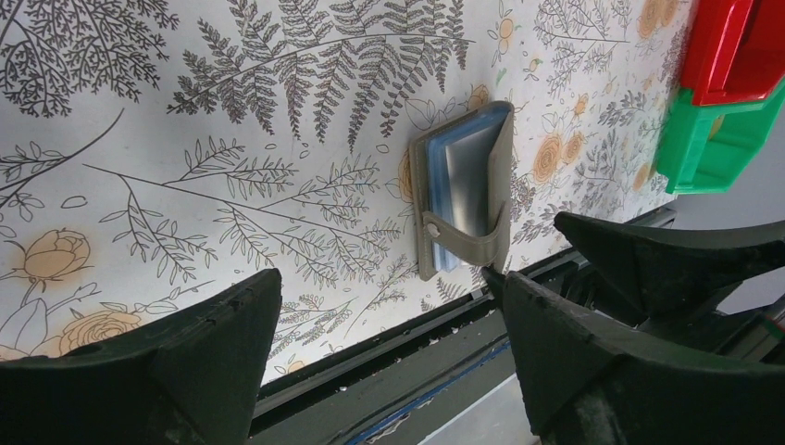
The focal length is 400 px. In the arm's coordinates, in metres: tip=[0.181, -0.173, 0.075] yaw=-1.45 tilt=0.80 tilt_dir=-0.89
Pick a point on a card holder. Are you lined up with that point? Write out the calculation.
Card holder: at (480, 250)
Spot straight below the gripper: (301, 217)
Offset right in the image ≈ 0.077 m
Offset up in the image ≈ -0.026 m
Image right, in the arm's axes = (cos(yaw), sin(yaw)) = (cos(-1.45), sin(-1.45)) = (0.121, -0.993)
Image up, in the arm's axes = (-sin(yaw), cos(yaw)) = (0.993, 0.121)
Move = offset right × image right + offset up × image up = 0.077 × (0.121, -0.993) + (-0.026) × (0.993, 0.121) = (-0.017, -0.080) m
Target = tip + move = (0.181, -0.173) + (-0.017, -0.080) = (0.164, -0.253) m
Distance to move = √((-0.017)² + (-0.080)²) = 0.082 m
Lined up (within 0.02 m)? 0.082 ≥ 0.02, so no
